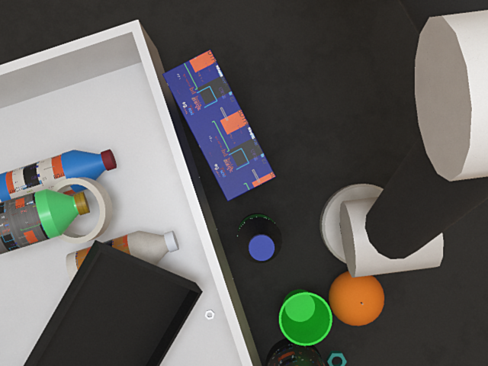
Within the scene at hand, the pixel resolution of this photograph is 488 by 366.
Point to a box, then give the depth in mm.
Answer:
(219, 125), 713 mm

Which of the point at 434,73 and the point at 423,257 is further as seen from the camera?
the point at 423,257

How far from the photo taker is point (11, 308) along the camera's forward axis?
93.9 centimetres

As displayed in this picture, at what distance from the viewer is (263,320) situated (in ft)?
3.092

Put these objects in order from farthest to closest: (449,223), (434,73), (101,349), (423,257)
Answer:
1. (101,349)
2. (423,257)
3. (449,223)
4. (434,73)

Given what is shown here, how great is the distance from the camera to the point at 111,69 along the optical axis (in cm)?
92.3

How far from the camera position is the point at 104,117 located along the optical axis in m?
0.940

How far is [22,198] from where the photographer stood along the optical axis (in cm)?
81.0

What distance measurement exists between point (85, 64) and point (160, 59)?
133 mm

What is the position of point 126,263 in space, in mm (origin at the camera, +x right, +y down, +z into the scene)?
(-155, 106, 807)

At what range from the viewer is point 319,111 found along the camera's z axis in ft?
3.094

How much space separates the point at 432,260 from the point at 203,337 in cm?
38.8

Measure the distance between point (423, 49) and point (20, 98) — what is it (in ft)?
2.330

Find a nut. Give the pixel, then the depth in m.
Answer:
(336,354), 0.929 m

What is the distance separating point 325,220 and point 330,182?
2.67 inches

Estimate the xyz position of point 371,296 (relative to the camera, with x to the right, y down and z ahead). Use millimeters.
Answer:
(182, 163, 870)

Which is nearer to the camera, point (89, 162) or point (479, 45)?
point (479, 45)

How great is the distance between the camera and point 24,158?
940 millimetres

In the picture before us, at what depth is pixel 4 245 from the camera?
798 mm
